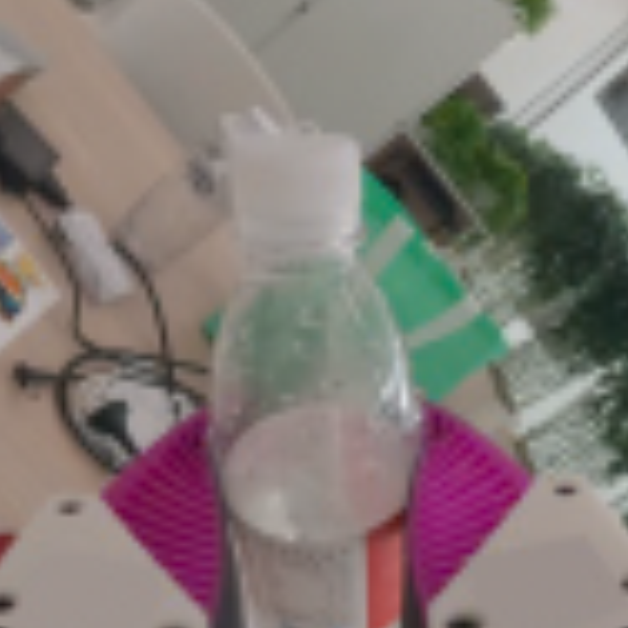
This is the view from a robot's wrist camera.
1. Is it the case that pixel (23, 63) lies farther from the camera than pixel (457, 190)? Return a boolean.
false
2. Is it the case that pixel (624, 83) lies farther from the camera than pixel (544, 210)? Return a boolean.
true
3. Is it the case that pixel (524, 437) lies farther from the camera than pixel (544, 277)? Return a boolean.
false
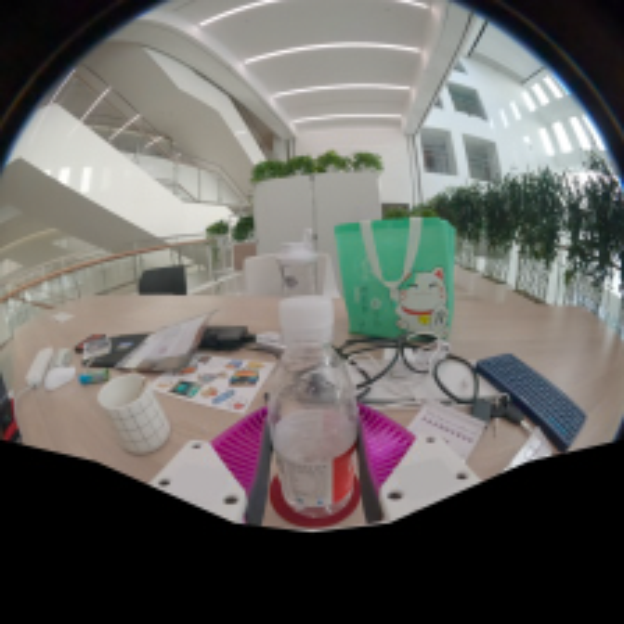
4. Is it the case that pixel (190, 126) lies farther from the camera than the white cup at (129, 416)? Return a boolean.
true
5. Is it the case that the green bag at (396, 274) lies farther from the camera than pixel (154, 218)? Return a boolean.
false
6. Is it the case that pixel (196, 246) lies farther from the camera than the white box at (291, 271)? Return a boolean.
true
